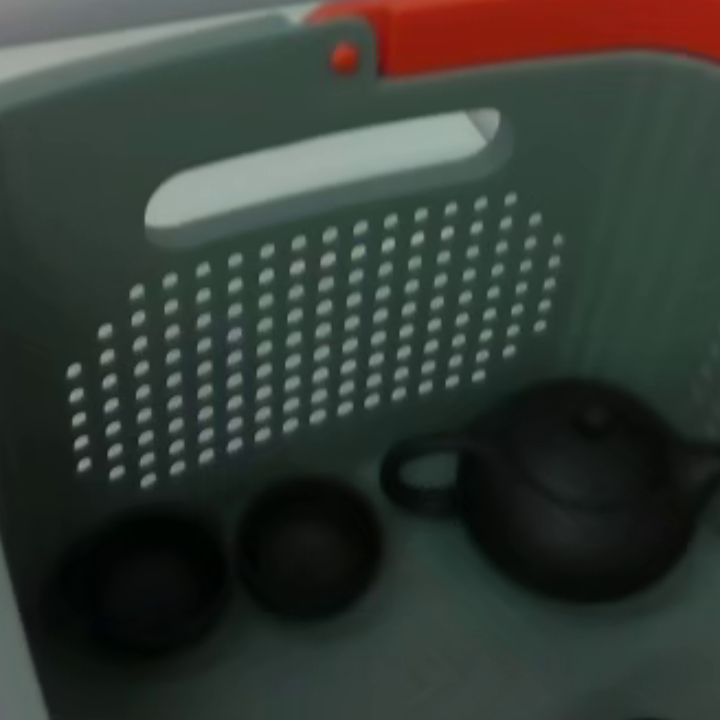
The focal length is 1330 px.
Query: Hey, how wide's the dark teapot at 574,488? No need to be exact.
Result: 3 in.
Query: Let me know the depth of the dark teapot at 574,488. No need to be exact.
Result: 17 in.
